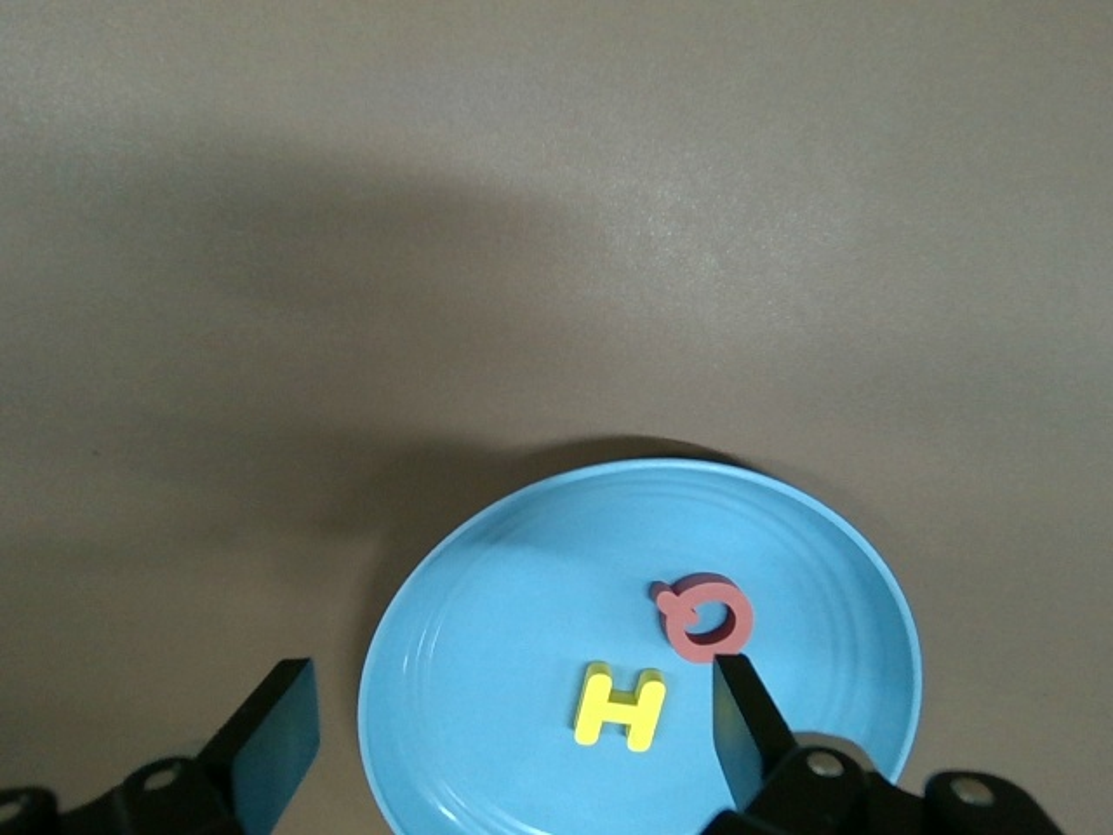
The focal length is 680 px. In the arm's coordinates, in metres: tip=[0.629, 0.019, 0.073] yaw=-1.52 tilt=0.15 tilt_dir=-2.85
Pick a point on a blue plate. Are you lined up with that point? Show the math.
Blue plate: pixel (472, 609)
Spot straight below the gripper: (519, 542)
Error right in the image: about -0.017 m
Error up in the image: about -0.026 m
Image right, in the arm's axes = (cos(yaw), sin(yaw)) = (cos(-1.52), sin(-1.52)) = (0.051, -0.999)
Image up, in the arm's axes = (-sin(yaw), cos(yaw)) = (0.999, 0.051)
Move = error right * image right + error up * image up = -0.017 * (0.051, -0.999) + (-0.026) * (0.999, 0.051) = (-0.027, 0.016) m
Target = tip + move = (0.629, 0.019) + (-0.027, 0.016) = (0.602, 0.035) m
Distance to move = sqrt((-0.027)^2 + 0.016^2) = 0.031 m
Lined up (within 0.02 m)? 0.031 >= 0.02, so no
